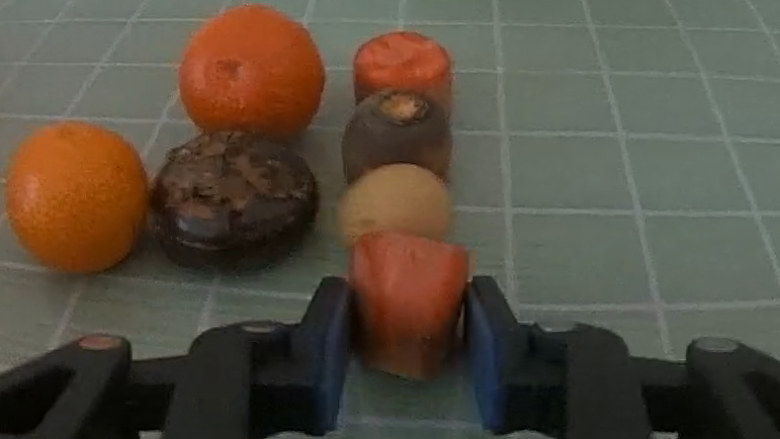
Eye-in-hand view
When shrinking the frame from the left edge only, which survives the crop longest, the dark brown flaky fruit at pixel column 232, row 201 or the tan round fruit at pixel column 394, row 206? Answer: the tan round fruit
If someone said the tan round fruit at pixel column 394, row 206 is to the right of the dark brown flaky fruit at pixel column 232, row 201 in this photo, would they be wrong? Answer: no
